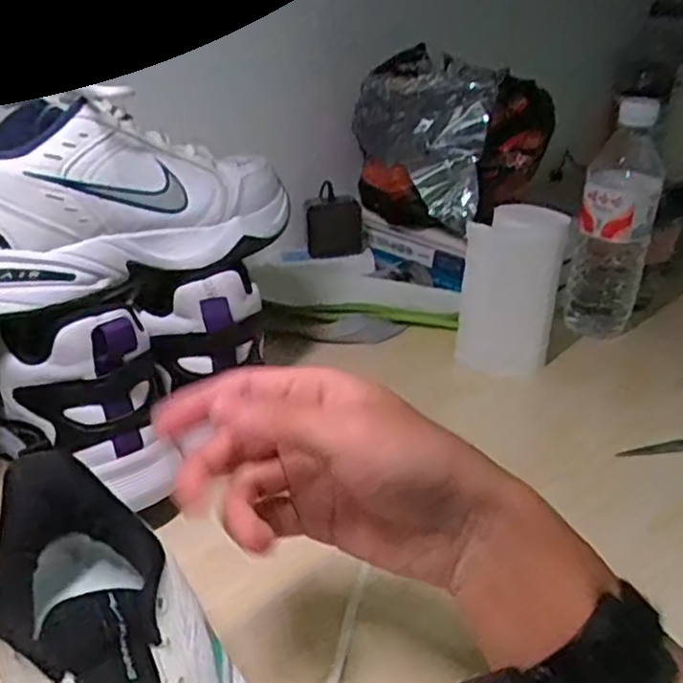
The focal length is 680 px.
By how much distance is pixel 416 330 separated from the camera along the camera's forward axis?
0.663 meters

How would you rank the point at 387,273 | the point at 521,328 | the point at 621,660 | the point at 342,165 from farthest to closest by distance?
the point at 342,165 → the point at 387,273 → the point at 521,328 → the point at 621,660

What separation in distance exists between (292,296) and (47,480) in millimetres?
456

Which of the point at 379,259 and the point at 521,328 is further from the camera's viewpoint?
the point at 379,259

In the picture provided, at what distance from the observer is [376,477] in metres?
0.262

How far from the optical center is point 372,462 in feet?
0.859

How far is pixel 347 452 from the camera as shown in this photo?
0.868 feet

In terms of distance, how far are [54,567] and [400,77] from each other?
2.034 ft

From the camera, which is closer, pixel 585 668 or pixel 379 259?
pixel 585 668

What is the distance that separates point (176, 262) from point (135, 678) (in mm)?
259

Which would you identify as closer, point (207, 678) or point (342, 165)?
point (207, 678)

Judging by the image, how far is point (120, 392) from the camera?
41.5cm

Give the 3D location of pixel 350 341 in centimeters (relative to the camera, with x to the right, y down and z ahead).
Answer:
(0.9, 0.0, 68.1)

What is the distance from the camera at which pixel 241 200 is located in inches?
19.28

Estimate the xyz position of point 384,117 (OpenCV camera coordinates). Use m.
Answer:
(0.050, -0.264, 0.803)

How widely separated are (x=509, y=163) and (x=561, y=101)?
0.683 m

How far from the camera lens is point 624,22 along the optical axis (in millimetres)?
1233

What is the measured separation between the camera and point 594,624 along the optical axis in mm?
263

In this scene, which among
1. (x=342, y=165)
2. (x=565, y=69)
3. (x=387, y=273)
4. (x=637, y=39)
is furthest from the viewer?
(x=565, y=69)

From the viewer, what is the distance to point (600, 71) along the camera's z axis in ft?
4.238

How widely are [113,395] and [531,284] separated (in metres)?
0.367

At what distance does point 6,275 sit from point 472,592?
0.298 metres

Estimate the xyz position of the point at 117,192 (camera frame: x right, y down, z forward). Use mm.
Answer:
(-136, -90, 414)
